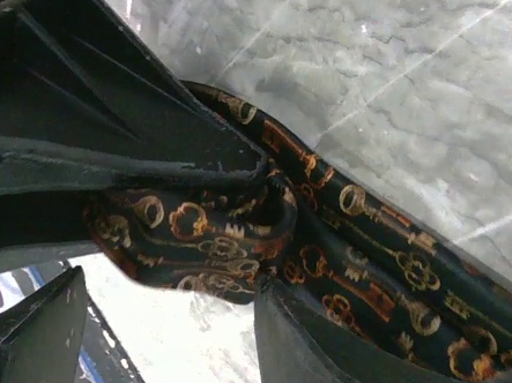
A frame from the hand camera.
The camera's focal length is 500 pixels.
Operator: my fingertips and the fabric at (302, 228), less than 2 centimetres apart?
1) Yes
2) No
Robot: 2) No
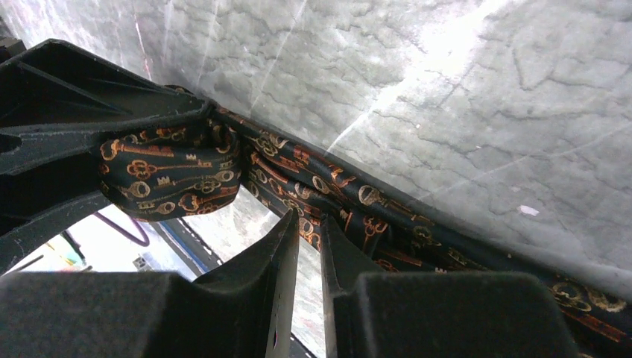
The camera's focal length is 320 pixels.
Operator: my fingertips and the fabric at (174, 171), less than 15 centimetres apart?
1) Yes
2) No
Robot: 1) Yes
